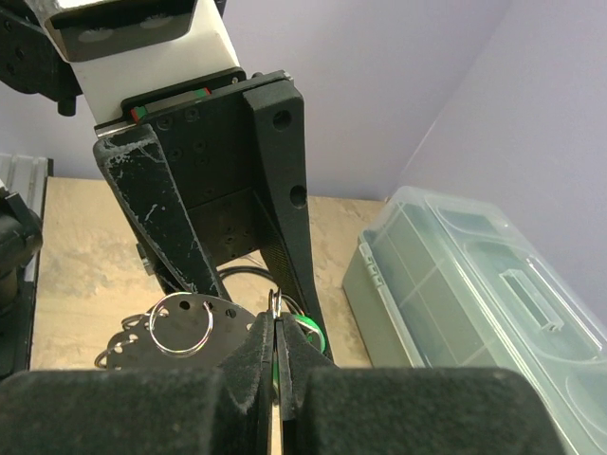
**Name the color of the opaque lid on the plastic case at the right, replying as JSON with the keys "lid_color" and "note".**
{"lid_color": null, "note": "The lid isn't opaque; it is see-through with a pale greenish tint."}

**I want to know how far the spot at pixel 2,111 is from the camera. Round it.**
59 centimeters

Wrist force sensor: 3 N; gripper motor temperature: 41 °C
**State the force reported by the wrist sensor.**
3 N

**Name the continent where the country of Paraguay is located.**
Paraguay is located in South America.

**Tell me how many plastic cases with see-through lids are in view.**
There is one plastic case with a see-through lid.

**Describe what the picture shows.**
A black and white robotic device stands over a light wooden surface with a metal ring and a dark flat object near the gripper, while a pale green plastic case sits to the right against plain walls.

**How far is the spot at pixel 2,111 to the spot at 185,343? Round it.**
64 centimeters

**Which object, the spot at pixel 564,109 or the spot at 185,343, has more distance to the camera?**
the spot at pixel 564,109

